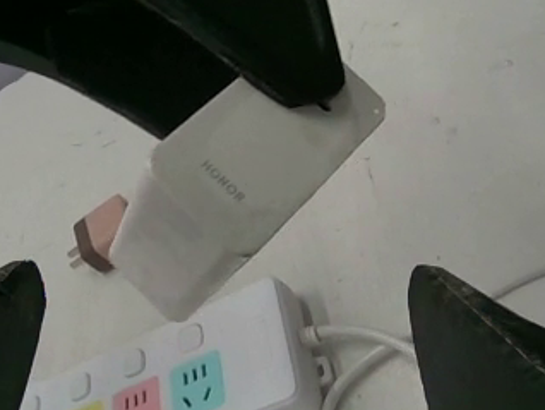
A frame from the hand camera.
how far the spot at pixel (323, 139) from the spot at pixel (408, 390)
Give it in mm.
Around 235 mm

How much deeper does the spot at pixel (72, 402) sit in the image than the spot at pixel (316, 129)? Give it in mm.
Around 267 mm

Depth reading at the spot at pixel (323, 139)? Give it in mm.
Around 143 mm

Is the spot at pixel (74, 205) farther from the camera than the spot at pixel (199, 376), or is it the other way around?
The spot at pixel (74, 205)

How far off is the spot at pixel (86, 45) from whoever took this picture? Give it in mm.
Around 196 mm

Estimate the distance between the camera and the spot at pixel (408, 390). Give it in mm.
Around 344 mm

